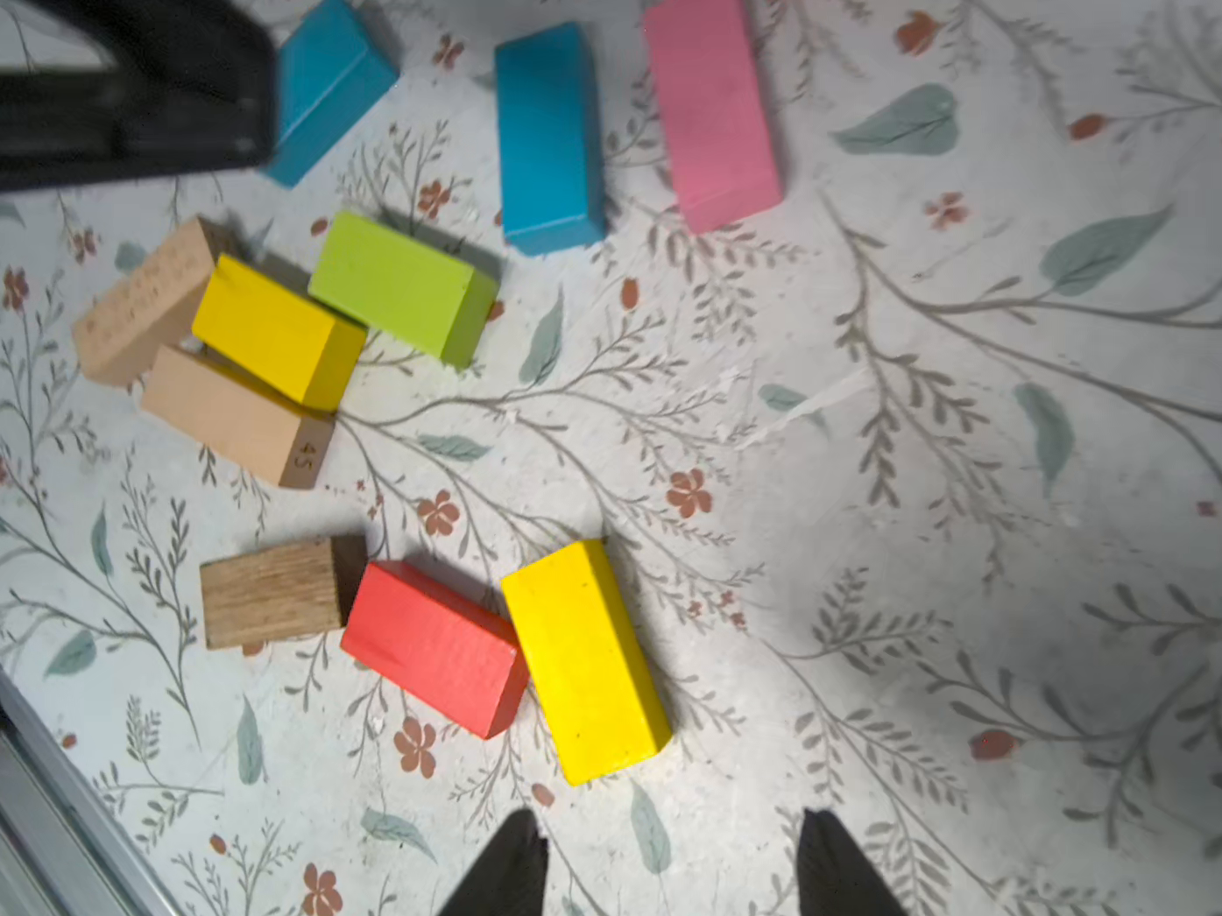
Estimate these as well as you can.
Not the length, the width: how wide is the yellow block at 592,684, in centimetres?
~3.2 centimetres.
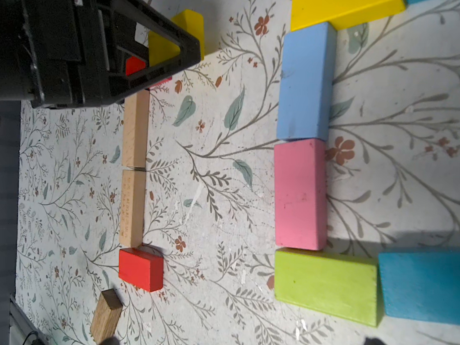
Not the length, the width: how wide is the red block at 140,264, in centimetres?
~3.5 centimetres.
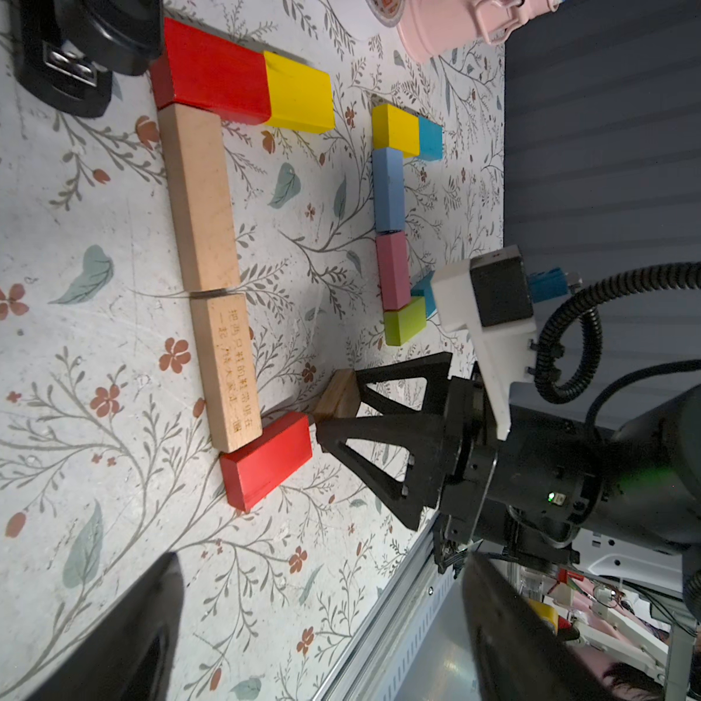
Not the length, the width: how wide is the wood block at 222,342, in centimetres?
~2.7 centimetres.
